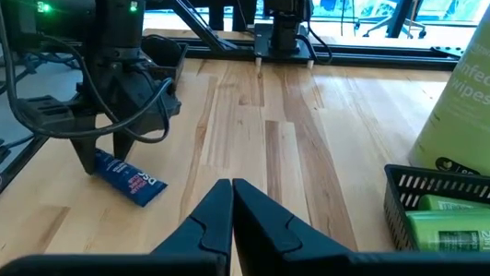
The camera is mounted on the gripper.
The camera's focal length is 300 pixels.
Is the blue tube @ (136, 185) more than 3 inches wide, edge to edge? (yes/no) No
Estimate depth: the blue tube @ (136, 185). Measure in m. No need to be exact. 0.34
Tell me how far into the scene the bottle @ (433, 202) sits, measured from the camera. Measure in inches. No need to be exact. 12
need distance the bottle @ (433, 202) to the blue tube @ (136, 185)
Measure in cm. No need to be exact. 31
